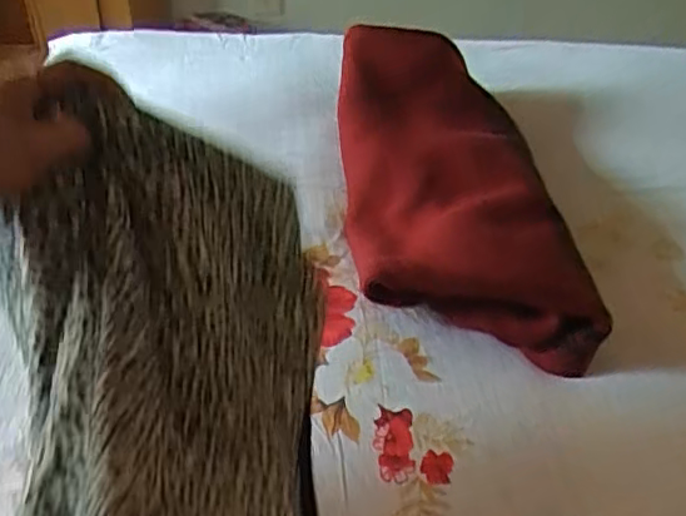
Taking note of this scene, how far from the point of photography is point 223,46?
1126 millimetres

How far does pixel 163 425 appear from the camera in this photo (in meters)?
0.366

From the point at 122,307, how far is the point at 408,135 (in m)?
0.553

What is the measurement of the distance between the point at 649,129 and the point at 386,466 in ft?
2.443

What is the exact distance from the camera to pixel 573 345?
0.645 metres

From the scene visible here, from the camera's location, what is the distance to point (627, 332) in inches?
28.82

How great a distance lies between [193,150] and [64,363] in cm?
14.4

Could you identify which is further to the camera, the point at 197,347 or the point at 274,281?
the point at 274,281

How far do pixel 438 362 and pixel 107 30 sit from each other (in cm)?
84.9

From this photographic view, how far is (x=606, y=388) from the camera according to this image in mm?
666

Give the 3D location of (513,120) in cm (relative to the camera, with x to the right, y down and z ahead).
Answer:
(24.8, -19.9, 102.1)

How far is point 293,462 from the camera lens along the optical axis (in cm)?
44.1

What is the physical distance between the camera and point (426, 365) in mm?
661

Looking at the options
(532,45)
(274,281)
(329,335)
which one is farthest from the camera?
(532,45)

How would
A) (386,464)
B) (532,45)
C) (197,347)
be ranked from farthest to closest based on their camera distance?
1. (532,45)
2. (386,464)
3. (197,347)

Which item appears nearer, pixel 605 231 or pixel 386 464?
pixel 386 464

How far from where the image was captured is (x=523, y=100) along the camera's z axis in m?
1.068

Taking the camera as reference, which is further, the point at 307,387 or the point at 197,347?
the point at 307,387

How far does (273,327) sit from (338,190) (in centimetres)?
41.8

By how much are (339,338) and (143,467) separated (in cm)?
34.8

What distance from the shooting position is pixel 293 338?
47.7cm

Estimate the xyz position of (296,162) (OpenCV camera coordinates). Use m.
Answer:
(-0.059, -0.120, 0.884)

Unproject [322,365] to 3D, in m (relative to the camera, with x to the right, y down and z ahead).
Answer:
(-0.019, 0.099, 0.651)
